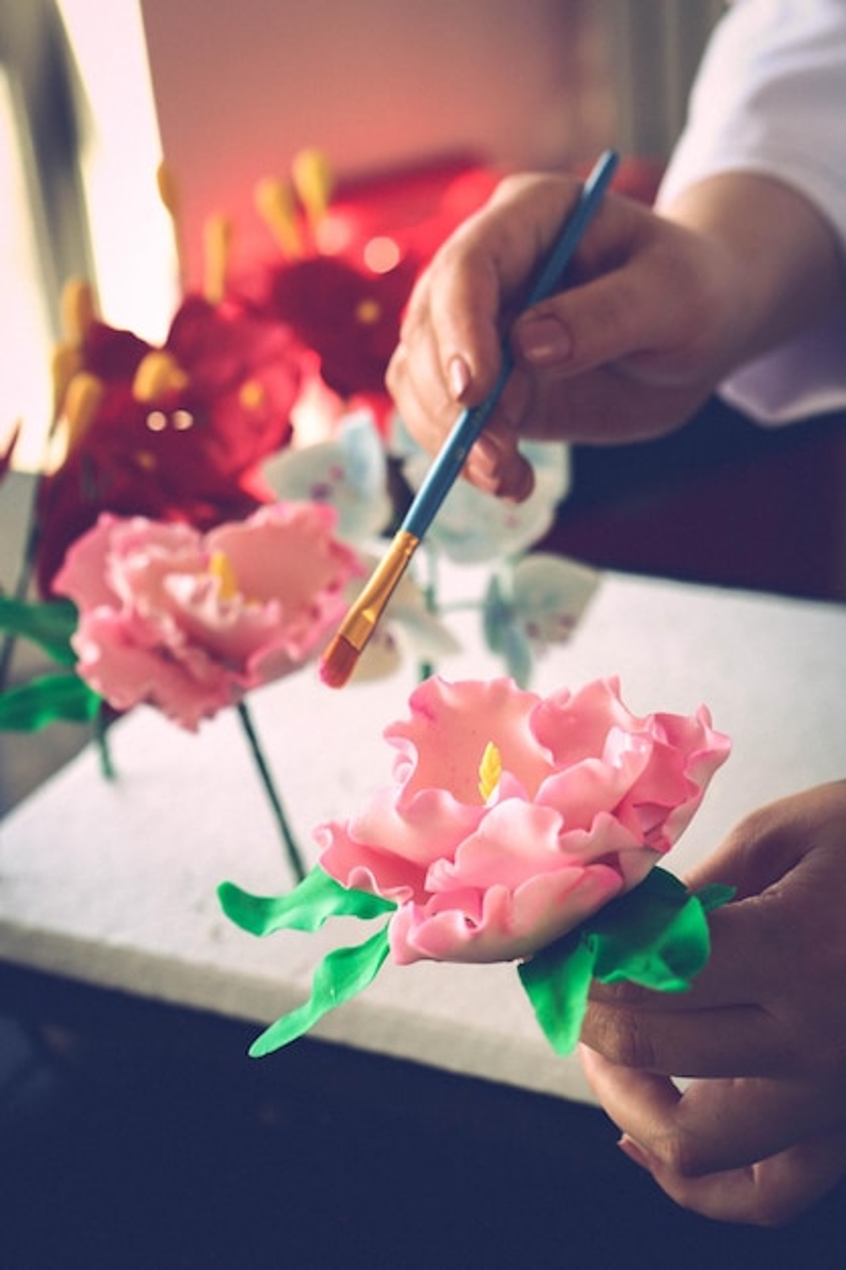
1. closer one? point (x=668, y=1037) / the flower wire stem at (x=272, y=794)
Point (x=668, y=1037)
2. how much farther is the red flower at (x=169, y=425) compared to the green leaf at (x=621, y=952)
283 mm
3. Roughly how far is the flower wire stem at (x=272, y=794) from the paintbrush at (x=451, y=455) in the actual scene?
139 mm
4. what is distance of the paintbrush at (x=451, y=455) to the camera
613 mm
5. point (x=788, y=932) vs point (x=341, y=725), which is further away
Point (x=341, y=725)
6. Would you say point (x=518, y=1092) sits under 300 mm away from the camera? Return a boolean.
False
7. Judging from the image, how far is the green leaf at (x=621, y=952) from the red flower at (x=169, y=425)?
343 mm
